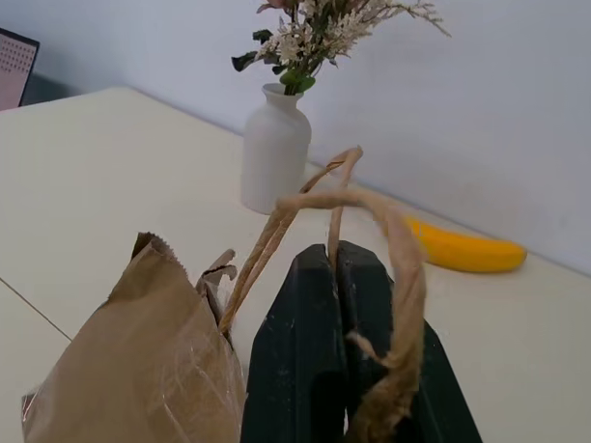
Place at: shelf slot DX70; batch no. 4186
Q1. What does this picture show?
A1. A dark gripper holds a brown paper bag by its twisted handle above a pale table with a white vase of flowers and a yellow banana.

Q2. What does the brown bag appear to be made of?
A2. Brown paper

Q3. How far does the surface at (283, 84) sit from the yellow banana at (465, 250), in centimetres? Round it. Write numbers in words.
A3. twenty-seven centimetres

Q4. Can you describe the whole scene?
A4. A brown paper bag with twisted handles is in front of the camera, with the dark jaws of a gripper beside it. Behind them, a pale tabletop holds a white vase of flowers and a yellow banana near a plain, light wall. Part of a dark-edged object with a pinkish surface shows at the upper left.

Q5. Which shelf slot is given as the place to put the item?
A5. DX70

